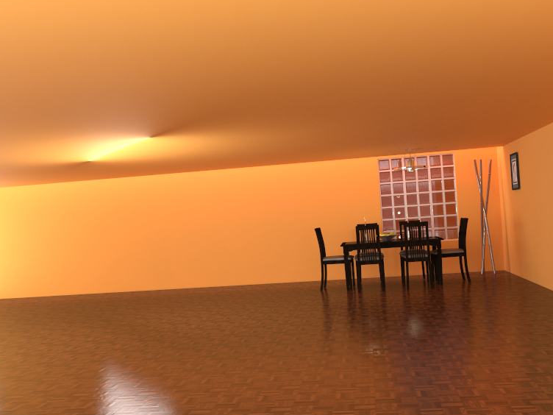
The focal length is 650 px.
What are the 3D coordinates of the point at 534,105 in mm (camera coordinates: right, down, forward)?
(2052, -810, 5217)

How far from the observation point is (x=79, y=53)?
2.75m

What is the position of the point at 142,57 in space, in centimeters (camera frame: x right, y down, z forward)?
(-59, -66, 290)

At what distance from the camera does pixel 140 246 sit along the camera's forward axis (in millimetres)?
9949

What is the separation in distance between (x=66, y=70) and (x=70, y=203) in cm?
745

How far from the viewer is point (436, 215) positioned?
30.7 feet

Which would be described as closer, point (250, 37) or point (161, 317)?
point (250, 37)

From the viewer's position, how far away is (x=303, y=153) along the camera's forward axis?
7826mm

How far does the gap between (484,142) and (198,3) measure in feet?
21.2

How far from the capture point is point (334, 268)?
9546mm

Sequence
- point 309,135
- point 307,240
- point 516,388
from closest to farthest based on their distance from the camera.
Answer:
point 516,388 < point 309,135 < point 307,240

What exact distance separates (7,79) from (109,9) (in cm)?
112

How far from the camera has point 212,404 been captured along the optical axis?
345cm

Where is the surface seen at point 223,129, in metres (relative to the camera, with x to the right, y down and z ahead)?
(-0.43, -0.63, 5.34)

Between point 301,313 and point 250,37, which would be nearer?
point 250,37

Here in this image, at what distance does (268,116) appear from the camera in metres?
4.81

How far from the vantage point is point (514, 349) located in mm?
4228

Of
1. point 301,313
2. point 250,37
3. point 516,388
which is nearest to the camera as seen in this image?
point 250,37

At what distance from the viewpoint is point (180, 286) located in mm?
9860

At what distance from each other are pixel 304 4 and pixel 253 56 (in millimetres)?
709

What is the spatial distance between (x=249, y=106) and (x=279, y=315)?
2.76m

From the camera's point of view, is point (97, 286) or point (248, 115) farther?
point (97, 286)

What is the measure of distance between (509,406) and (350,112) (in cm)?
252
